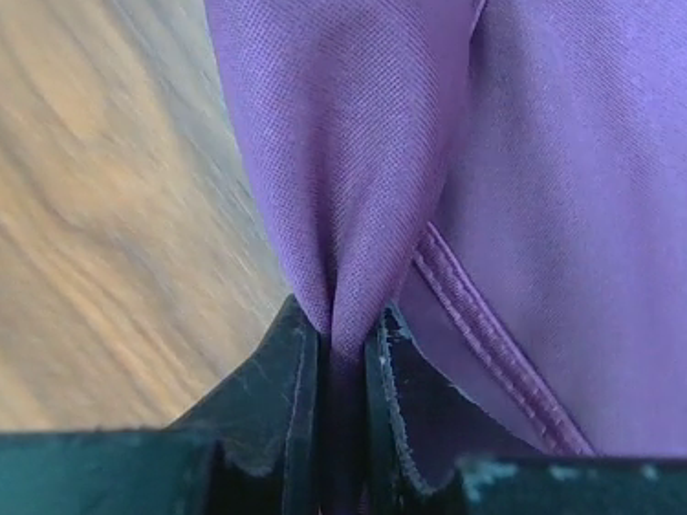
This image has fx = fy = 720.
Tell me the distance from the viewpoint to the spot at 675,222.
Roughly 127mm
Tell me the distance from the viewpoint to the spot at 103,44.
Roughly 153mm
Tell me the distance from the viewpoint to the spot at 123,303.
Roughly 176mm
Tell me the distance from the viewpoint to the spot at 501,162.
Roughly 132mm
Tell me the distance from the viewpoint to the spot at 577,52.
Roughly 122mm
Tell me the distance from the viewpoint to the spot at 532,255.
Roughly 137mm
